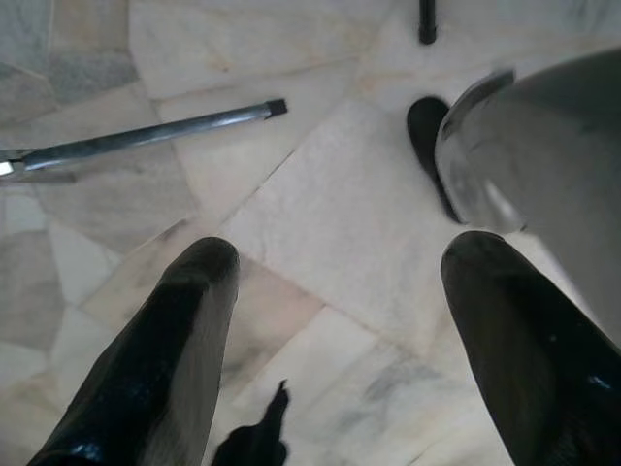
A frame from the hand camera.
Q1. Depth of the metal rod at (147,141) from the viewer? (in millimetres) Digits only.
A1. 461

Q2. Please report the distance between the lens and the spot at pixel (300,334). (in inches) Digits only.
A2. 27.2

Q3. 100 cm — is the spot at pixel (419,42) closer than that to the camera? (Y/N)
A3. Y

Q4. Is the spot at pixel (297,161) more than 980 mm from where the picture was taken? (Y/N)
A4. N

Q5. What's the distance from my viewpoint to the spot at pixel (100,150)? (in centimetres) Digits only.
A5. 43.0

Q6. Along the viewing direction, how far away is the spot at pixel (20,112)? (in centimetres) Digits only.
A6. 66.2

